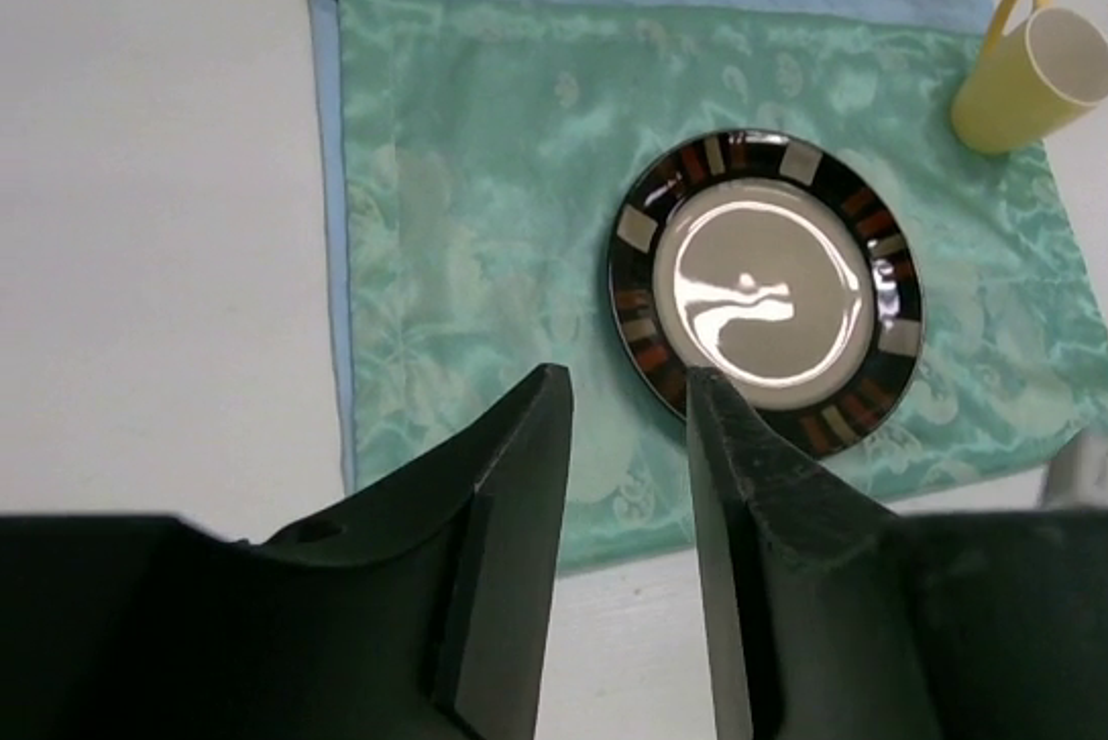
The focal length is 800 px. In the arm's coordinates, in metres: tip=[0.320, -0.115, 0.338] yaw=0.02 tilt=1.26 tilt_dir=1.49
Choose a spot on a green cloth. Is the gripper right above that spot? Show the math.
Green cloth: pixel (502, 123)
Going straight down, the gripper lands at: (476, 519)
Offset right in the picture ≈ -0.003 m
Offset up in the picture ≈ 0.246 m
Picture right, in the arm's axes = (cos(yaw), sin(yaw)) = (cos(0.02), sin(0.02)) = (1.000, 0.020)
Picture up, in the arm's axes = (-sin(yaw), cos(yaw)) = (-0.020, 1.000)
Move = offset right × picture right + offset up × picture up = -0.003 × (1.000, 0.020) + 0.246 × (-0.020, 1.000) = (-0.008, 0.246) m
Goal = tip + move = (0.320, -0.115) + (-0.008, 0.246) = (0.312, 0.131) m
Length of the move = √((-0.008)² + 0.246²) = 0.246 m
Lined up (within 0.02 m)? 0.246 ≥ 0.02, so no
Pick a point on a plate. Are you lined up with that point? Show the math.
Plate: pixel (760, 266)
Going straight down, the gripper lands at: (476, 519)
Offset right in the picture ≈ 0.174 m
Offset up in the picture ≈ 0.167 m
Picture right, in the arm's axes = (cos(yaw), sin(yaw)) = (cos(0.02), sin(0.02)) = (1.000, 0.020)
Picture up, in the arm's axes = (-sin(yaw), cos(yaw)) = (-0.020, 1.000)
Move = offset right × picture right + offset up × picture up = 0.174 × (1.000, 0.020) + 0.167 × (-0.020, 1.000) = (0.171, 0.170) m
Goal = tip + move = (0.320, -0.115) + (0.171, 0.170) = (0.491, 0.055) m
Length of the move = √(0.171² + 0.170²) = 0.241 m
Lined up (within 0.02 m)? 0.241 ≥ 0.02, so no
